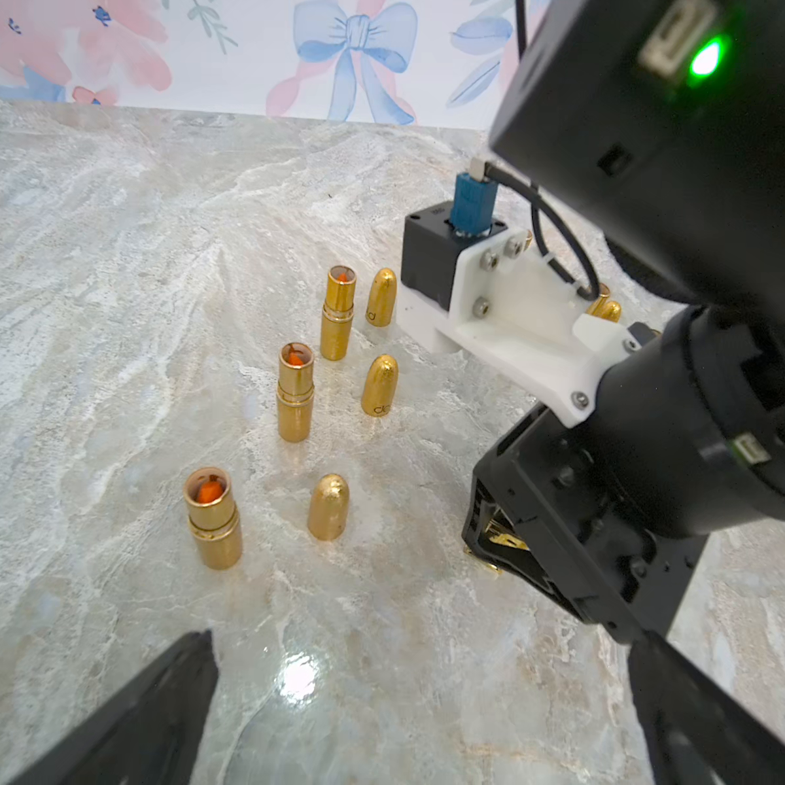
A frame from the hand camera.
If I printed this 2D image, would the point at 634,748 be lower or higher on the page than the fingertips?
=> In the 2D image, the point at 634,748 appears lower than the fingertips.
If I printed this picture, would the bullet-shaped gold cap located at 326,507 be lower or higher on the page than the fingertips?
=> The bullet-shaped gold cap located at 326,507 is higher in the picture.
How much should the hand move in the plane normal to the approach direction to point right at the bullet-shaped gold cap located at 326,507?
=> You'd move 4.5 centimetres left and 4.7 centimetres down.
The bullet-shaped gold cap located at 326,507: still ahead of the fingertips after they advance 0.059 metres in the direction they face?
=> yep
